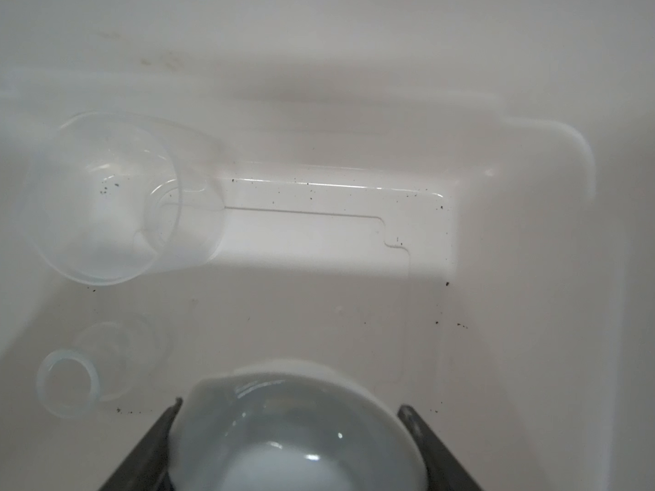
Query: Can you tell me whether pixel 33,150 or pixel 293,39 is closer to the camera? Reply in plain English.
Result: Should be pixel 293,39.
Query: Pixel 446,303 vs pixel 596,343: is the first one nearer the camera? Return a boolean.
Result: false
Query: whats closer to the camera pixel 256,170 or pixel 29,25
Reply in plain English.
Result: Pixel 29,25, by the look of it.
